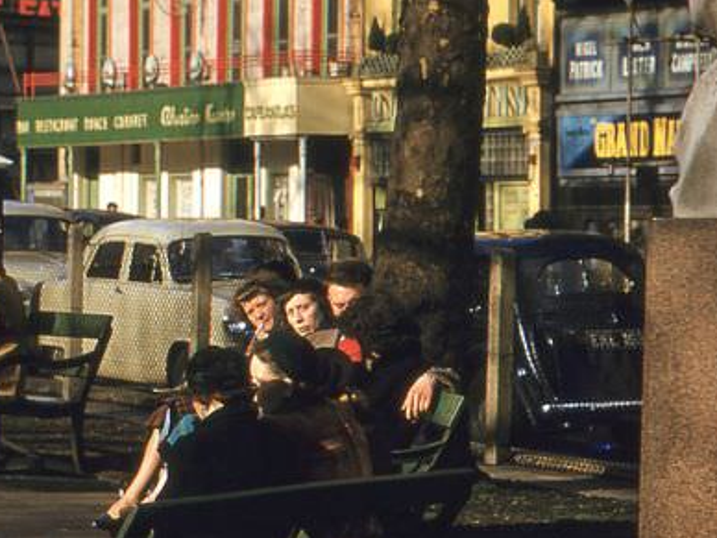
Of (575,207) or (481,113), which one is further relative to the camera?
(575,207)

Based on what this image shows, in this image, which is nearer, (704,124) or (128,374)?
(704,124)

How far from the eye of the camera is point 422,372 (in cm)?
1089

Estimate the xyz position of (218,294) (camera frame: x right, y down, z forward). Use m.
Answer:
(-1.19, 0.22, 24.18)

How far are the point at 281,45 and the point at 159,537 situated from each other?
43419 mm

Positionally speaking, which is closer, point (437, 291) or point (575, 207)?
point (437, 291)

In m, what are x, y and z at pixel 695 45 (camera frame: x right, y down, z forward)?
(4.47, -2.96, 37.53)

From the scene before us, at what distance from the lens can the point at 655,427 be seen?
8.12 m

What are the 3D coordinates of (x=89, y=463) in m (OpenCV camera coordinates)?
(-1.64, 1.18, 17.28)

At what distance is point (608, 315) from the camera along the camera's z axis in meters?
19.8

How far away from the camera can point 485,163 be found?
143ft

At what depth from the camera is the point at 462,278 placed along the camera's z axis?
51.5 feet

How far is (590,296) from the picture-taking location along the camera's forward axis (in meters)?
20.0

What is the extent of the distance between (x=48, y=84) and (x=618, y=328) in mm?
41432

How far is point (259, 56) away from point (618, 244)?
1229 inches

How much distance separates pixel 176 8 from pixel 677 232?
4741 centimetres

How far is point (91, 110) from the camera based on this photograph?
5562cm

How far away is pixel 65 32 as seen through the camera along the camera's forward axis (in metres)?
59.7

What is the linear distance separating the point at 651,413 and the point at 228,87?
42749mm

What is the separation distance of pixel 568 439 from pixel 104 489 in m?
5.60

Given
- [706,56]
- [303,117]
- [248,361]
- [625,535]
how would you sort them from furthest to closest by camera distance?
[303,117] → [706,56] → [625,535] → [248,361]

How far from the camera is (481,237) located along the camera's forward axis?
21.1m

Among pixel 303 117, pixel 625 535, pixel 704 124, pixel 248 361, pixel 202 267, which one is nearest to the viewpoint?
pixel 704 124
